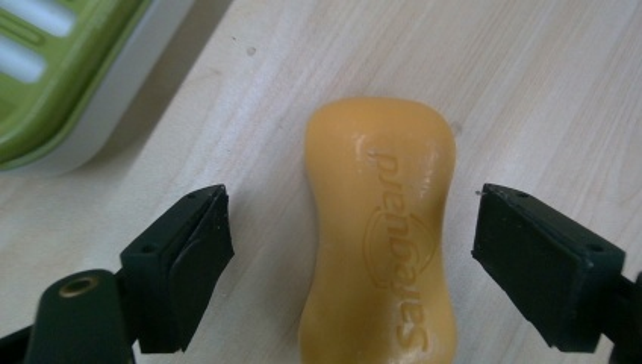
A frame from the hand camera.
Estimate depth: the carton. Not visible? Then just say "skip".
skip
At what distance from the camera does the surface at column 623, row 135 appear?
14.3cm
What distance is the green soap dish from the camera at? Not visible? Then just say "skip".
7.9cm
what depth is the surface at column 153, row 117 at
11.4cm
